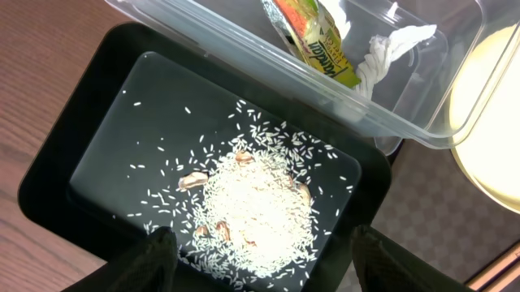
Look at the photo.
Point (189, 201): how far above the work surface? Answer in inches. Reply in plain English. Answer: Its height is 0.0 in.
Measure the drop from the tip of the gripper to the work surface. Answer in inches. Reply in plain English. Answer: The tips are 6.3 in up.
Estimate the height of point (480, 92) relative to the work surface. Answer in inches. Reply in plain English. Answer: It's 3.8 in up.
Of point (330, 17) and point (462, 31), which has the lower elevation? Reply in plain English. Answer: Point (330, 17) is lower.
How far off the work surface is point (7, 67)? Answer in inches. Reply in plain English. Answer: Its height is 0.0 in.
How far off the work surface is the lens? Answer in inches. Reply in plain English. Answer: The camera is at 10.1 in.
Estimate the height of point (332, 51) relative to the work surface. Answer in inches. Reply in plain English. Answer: Its height is 0.8 in.
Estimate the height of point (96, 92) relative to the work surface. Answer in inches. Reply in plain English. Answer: Its height is 0.8 in.
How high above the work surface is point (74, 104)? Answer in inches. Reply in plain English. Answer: Its height is 1.4 in.
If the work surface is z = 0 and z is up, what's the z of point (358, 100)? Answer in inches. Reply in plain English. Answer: Its height is 3.9 in.
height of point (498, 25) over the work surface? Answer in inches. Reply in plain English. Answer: It's 3.1 in up.
